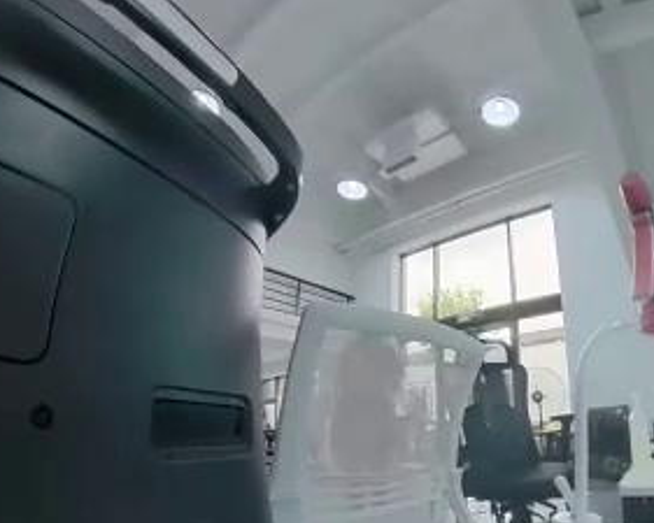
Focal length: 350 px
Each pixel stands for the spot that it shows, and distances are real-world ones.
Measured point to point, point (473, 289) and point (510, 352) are 398 centimetres apart.
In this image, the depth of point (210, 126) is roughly 41 centimetres.
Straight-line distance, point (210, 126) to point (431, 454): 68 centimetres.
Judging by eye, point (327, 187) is 680 centimetres from the camera.
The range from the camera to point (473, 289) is 534 centimetres.
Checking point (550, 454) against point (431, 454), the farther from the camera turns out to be point (550, 454).
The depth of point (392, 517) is 56 centimetres.
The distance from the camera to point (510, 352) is 160 centimetres.
